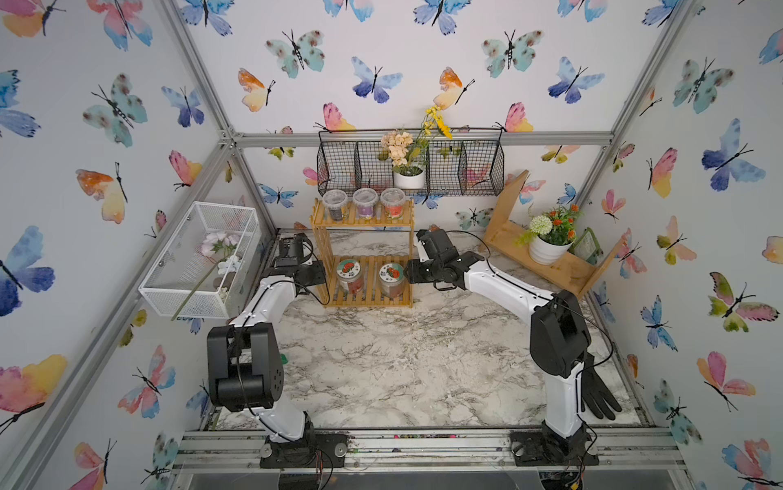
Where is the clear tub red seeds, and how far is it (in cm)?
(391, 198), 84.7 cm
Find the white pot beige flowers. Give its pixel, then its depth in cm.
(408, 155), 88.2 cm
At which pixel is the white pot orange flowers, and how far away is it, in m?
(549, 237), 0.983 m
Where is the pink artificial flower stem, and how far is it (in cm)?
(217, 246), 75.5 cm
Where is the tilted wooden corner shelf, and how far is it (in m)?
(574, 275), 1.005 m
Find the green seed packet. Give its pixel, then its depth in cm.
(588, 248), 111.9 cm
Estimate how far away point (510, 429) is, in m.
0.79
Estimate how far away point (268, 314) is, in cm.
52.6
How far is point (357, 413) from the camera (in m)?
0.81
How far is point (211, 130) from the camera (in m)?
0.90
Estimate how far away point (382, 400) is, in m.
0.83
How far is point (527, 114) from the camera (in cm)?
92.6
